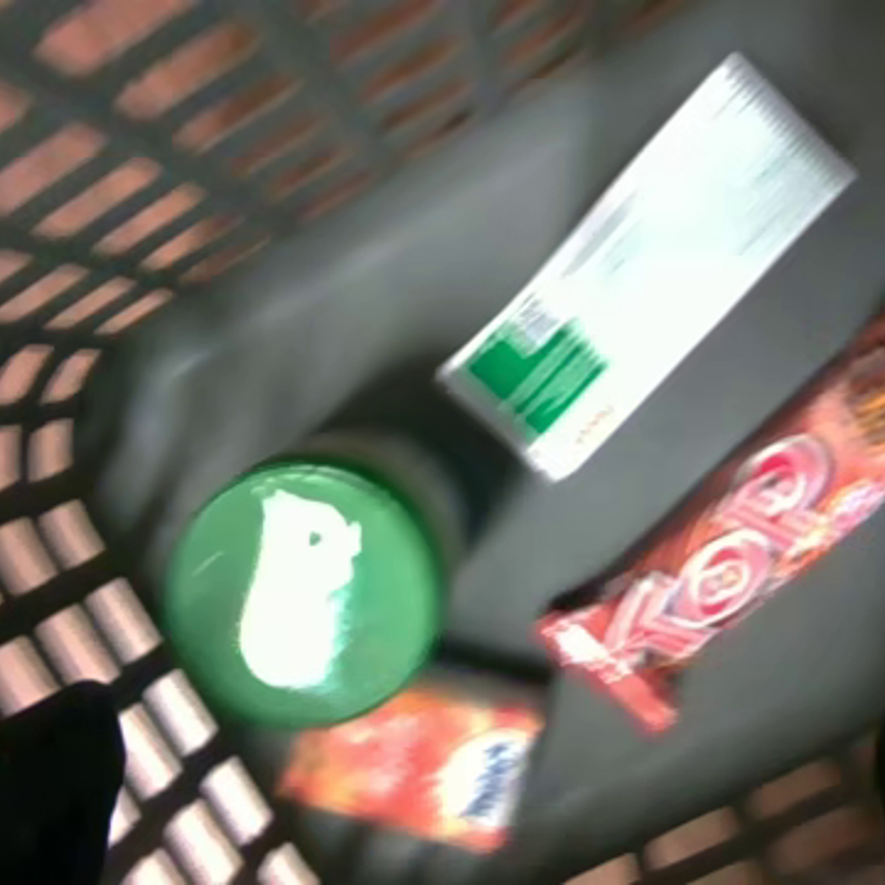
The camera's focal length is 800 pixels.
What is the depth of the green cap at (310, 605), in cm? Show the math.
Physical size ≈ 6.1 cm
Opposite edges: (226, 488), (379, 702)
Size in pixels = √((379 − 226)² + (702 − 488)²) = 263 px
Depth = focal length × physical size / size in pixels = 800 × 6.1 / 263 = 18.6 cm
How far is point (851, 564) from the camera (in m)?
0.266
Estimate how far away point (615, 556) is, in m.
0.270
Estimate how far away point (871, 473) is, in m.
0.242
